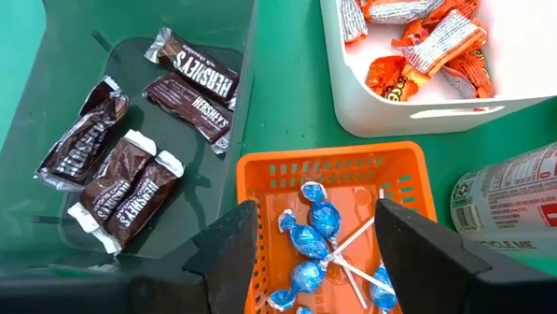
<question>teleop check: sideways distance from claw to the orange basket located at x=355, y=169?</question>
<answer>right by 37 mm</answer>
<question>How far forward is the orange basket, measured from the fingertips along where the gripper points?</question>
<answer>~94 mm</answer>
